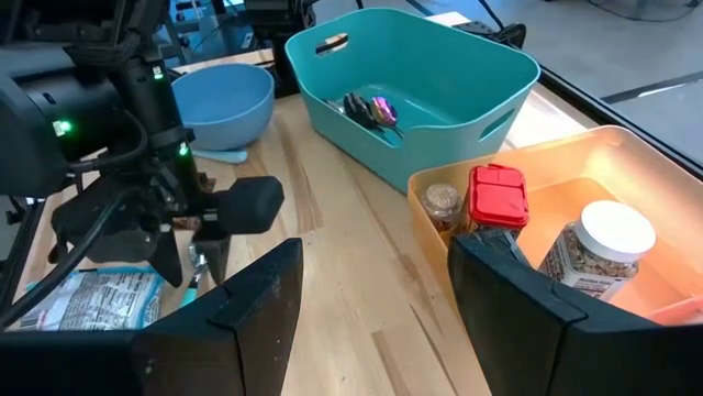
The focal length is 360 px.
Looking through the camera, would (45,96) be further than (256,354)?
Yes

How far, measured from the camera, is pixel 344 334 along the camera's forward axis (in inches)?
12.31

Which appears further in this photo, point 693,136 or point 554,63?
point 554,63

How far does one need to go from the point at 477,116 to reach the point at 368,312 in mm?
303

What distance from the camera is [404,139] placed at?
1.133 feet

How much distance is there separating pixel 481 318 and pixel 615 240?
21.0 centimetres

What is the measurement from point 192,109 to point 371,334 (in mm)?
390

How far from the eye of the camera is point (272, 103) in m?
0.475

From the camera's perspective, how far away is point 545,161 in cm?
38.6

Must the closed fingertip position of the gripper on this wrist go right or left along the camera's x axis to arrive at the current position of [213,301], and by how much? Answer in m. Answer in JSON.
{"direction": "left", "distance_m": 0.036}

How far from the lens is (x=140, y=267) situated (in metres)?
0.326

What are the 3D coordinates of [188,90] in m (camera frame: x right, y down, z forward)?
(-0.224, -0.145, 0.495)

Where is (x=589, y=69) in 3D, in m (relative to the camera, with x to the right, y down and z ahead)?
(1.482, -0.772, 2.186)

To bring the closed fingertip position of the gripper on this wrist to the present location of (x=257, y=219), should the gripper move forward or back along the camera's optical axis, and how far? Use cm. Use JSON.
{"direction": "forward", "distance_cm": 16.4}

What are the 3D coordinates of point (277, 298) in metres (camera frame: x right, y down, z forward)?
(-0.016, 0.023, 0.079)

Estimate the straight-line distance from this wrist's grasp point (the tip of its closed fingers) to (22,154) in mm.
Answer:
193

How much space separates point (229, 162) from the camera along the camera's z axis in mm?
477

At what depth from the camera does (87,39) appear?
0.212m

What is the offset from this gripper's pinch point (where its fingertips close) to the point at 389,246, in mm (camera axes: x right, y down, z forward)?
(31, 35, 263)

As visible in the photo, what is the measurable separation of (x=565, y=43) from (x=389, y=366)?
9.361ft

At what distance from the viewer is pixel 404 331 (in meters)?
0.311

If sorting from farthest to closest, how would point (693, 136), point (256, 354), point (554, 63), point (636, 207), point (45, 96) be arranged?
point (554, 63), point (693, 136), point (636, 207), point (45, 96), point (256, 354)

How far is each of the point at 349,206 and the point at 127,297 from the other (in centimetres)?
23.2

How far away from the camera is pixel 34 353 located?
33mm

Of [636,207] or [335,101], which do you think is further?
[335,101]

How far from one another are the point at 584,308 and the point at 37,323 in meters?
0.351

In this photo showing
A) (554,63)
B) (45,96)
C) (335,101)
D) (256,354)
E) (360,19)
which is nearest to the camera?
(256,354)
